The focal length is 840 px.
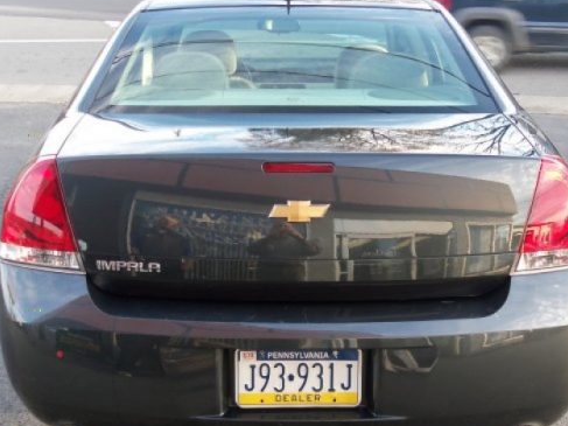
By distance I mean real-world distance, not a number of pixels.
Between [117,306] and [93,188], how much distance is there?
1.13 feet

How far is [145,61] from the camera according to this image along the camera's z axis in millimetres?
3380

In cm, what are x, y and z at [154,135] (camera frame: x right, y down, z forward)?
(-40, -24, 260)

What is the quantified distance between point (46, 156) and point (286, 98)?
0.92 m

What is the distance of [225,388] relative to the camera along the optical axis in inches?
92.9

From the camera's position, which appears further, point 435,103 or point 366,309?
point 435,103

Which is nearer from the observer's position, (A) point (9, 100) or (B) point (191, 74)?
(B) point (191, 74)

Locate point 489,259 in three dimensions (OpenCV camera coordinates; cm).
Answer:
(59, 13, 241)

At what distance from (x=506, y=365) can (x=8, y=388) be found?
2.11 meters

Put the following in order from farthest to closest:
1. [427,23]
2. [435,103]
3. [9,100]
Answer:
[9,100], [427,23], [435,103]

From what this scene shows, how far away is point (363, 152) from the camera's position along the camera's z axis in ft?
7.96

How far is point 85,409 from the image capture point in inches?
94.8

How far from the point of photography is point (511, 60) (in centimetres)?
1263

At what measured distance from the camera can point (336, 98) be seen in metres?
3.03

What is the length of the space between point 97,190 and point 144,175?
143 mm

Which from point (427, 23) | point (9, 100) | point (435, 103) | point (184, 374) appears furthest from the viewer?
point (9, 100)

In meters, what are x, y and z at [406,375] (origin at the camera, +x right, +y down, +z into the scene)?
(0.34, 0.45, 2.34)

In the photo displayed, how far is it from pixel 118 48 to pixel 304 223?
1.49 metres

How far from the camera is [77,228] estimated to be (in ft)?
7.82

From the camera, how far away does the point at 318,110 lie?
2.84m

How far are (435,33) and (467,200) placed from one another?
138cm

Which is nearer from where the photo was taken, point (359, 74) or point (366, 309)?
point (366, 309)

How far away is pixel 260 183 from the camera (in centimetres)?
235
